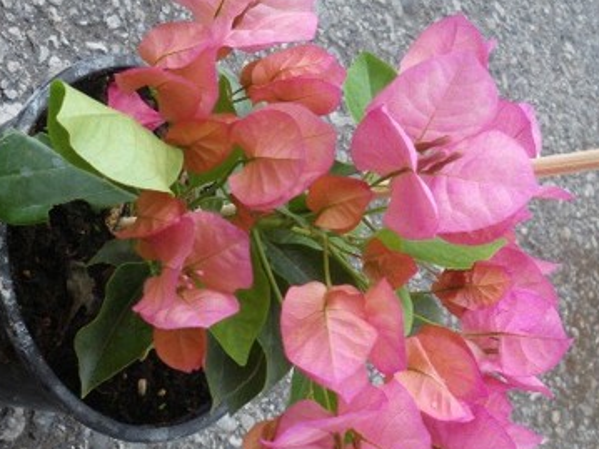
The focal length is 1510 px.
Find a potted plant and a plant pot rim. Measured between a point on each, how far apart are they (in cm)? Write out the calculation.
Potted plant: pixel (256, 257), depth ≈ 67.0 cm
Plant pot rim: pixel (19, 317), depth ≈ 68.7 cm
Gap across the image ≈ 11.2 cm
Depth gap = 68.7 - 67.0 = 1.7 cm
Straight-line distance = √(gap across the image² + depth gap²) = √(11.2² + 1.7²) = 11.3 cm
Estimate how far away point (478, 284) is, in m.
0.67
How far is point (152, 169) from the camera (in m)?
0.61
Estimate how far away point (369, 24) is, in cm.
115.6
